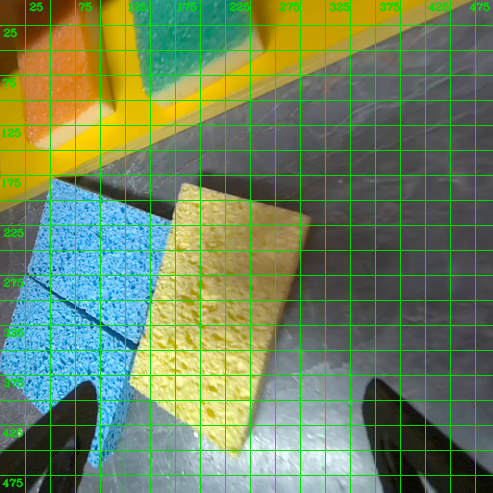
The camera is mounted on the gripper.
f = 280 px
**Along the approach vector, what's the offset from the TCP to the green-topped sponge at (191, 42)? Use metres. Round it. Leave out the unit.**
0.12

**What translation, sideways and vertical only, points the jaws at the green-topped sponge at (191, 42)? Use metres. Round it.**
left 0.02, then up 0.11

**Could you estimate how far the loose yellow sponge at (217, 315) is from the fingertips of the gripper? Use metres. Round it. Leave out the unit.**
0.06

